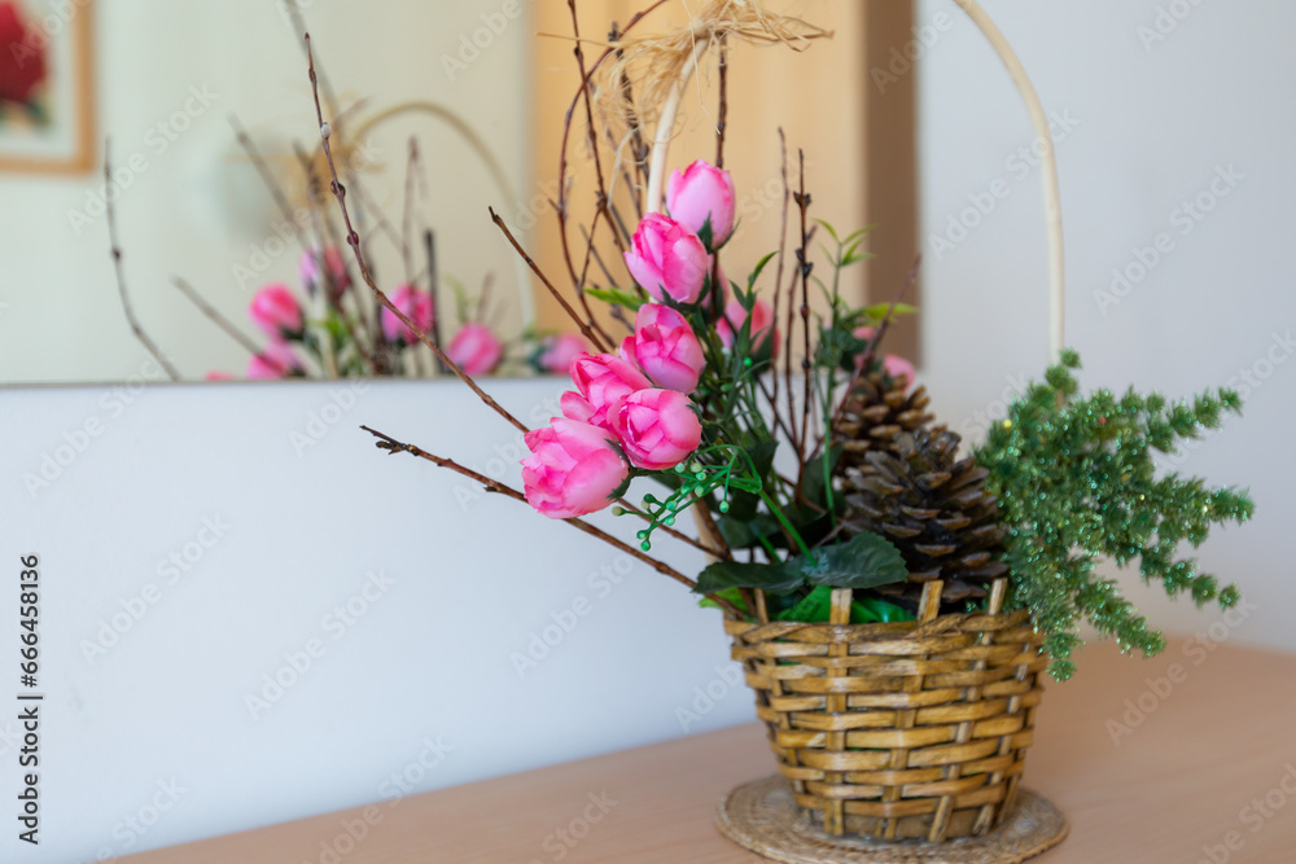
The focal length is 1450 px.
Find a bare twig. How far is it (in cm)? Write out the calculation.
Pixel: (364, 267)
Edges: (306, 34), (520, 430)
Span in pixels = √((520 - 306)² + (430 - 34)²) = 450 px
Actual span ≈ 17.2 cm
Depth = focal length · actual span / span in pixels = 1450 · 17.2 / 450 = 55.4 cm
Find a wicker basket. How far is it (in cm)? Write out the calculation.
Pixel: (898, 714)
Edges: (758, 701), (1030, 727)
Span in pixels = √((1030 - 758)² + (727 - 701)²) = 273 px
Actual span ≈ 11.6 cm
Depth = focal length · actual span / span in pixels = 1450 · 11.6 / 273 = 61.6 cm
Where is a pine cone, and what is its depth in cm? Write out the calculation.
Pixel: (929, 512)
Edges: (878, 448), (984, 595)
Span in pixels = √((984 - 878)² + (595 - 448)²) = 181 px
Actual span ≈ 7.7 cm
Depth = focal length · actual span / span in pixels = 1450 · 7.7 / 181 = 61.7 cm
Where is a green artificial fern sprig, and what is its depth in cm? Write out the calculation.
Pixel: (1103, 507)
Edges: (1072, 351), (1108, 636)
Span in pixels = √((1108 - 1072)² + (636 - 351)²) = 287 px
Actual span ≈ 12.2 cm
Depth = focal length · actual span / span in pixels = 1450 · 12.2 / 287 = 61.6 cm
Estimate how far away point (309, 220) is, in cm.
75.2
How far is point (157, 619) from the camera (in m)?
0.67
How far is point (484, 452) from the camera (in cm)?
75.1
